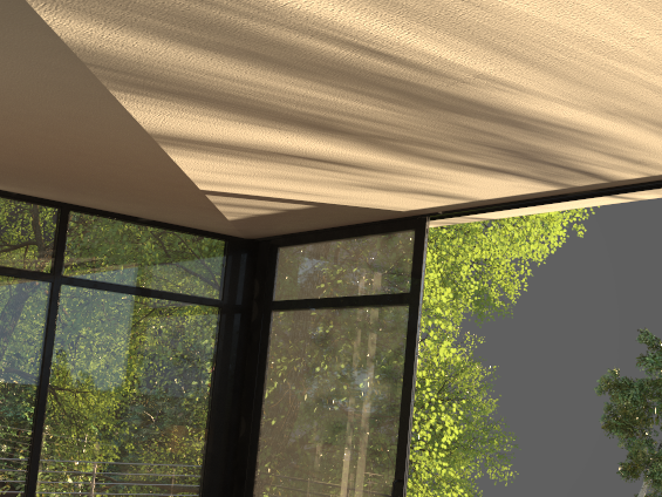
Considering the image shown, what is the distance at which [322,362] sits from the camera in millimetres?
6481

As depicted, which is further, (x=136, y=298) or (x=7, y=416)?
(x=136, y=298)

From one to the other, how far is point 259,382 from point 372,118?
432 centimetres

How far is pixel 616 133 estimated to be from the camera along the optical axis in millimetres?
3260

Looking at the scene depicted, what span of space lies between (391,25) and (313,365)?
4.71m

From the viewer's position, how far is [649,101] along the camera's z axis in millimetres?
2763

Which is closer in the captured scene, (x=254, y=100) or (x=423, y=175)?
(x=254, y=100)

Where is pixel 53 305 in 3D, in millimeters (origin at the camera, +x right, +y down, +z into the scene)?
(-1693, 355, 6569)

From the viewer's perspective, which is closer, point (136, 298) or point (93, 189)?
point (93, 189)

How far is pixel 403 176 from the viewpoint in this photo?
4.22 meters

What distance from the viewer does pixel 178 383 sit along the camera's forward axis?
7.00 meters

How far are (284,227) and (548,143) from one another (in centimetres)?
330

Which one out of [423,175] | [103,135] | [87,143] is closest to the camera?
[103,135]

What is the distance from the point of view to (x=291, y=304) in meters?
6.88

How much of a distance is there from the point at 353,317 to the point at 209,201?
162 centimetres

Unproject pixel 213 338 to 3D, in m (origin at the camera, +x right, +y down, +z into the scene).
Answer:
(-0.79, 0.62, 7.18)

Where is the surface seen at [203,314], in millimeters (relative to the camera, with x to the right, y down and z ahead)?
(-859, 453, 7145)

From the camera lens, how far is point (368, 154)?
11.9 ft

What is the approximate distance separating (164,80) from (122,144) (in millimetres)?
1081

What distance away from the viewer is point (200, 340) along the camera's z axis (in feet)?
23.4

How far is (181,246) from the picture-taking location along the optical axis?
23.3 ft

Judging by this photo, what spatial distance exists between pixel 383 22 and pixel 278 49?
0.29 meters

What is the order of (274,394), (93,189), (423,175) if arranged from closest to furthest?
(423,175) → (93,189) → (274,394)
